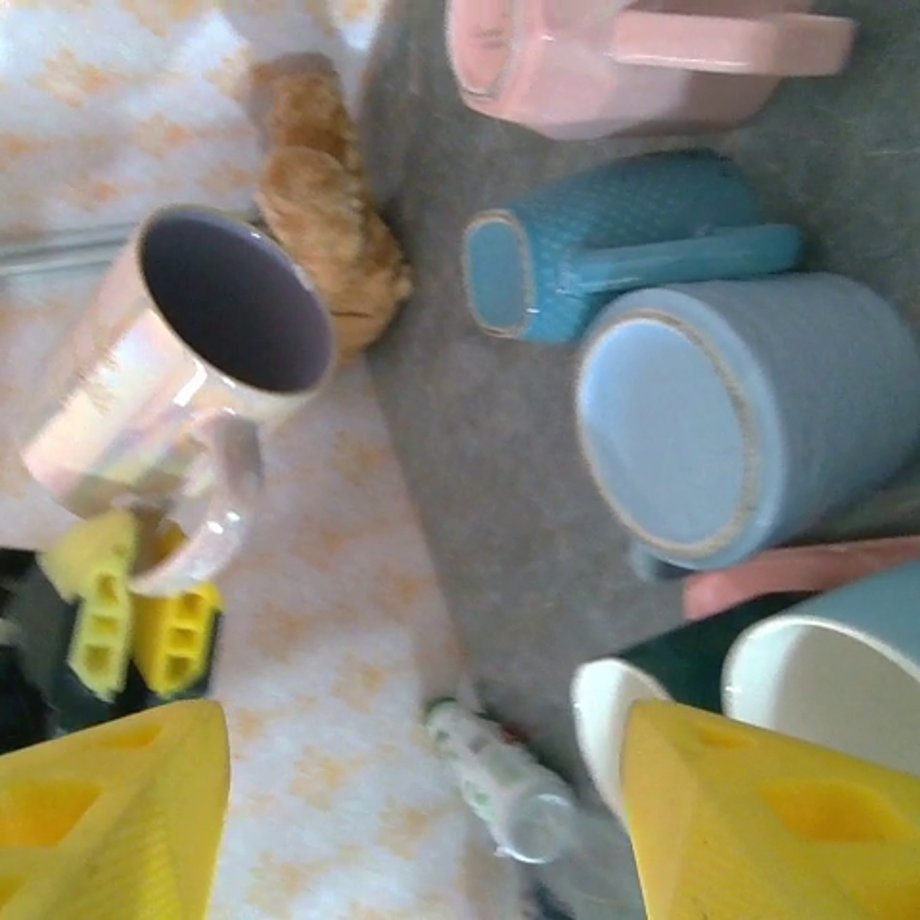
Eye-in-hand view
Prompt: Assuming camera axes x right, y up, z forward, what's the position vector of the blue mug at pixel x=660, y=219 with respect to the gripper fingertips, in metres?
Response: [0.090, 0.125, 0.193]

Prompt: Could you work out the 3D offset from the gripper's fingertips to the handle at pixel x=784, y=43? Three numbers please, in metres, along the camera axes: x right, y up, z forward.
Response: [0.109, 0.160, 0.132]

